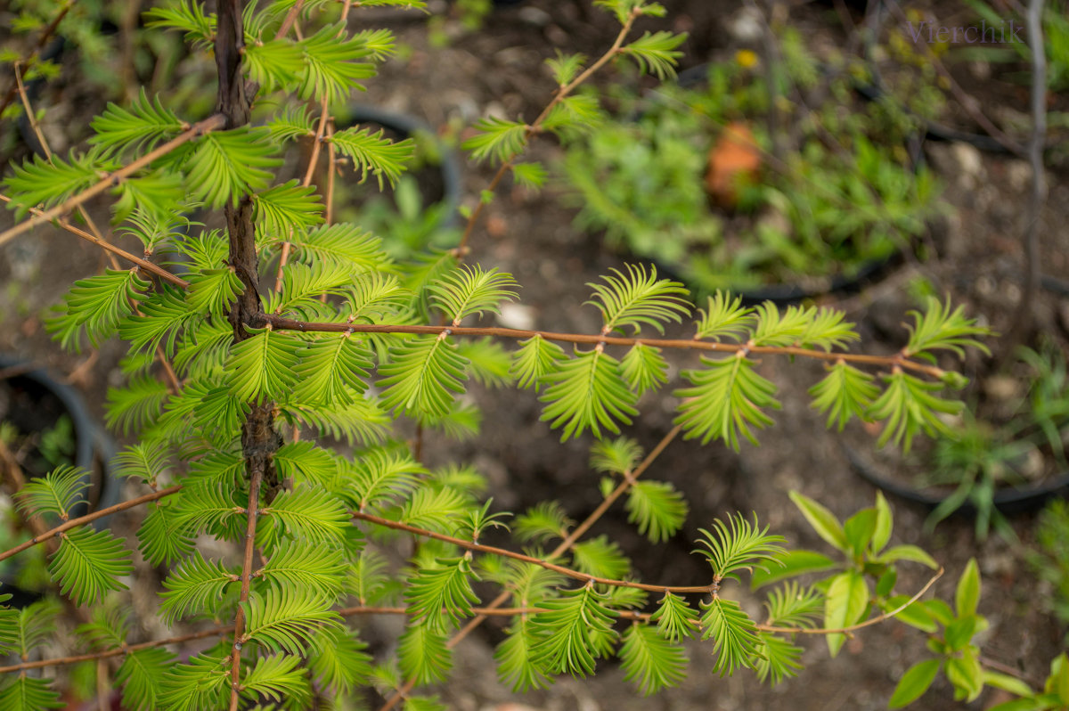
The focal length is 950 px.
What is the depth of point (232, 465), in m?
0.39
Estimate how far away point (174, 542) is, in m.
0.39
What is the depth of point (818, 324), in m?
0.39
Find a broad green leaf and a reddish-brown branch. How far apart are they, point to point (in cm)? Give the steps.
Broad green leaf: pixel (844, 605), depth ≈ 47.6 cm
Reddish-brown branch: pixel (599, 340), depth ≈ 37.3 cm
Gap in the image plane ≈ 18.4 cm
Depth gap = 47.6 - 37.3 = 10.3 cm
Straight-line distance = √(gap in the image plane² + depth gap²) = √(18.4² + 10.3²) = 21.1 cm
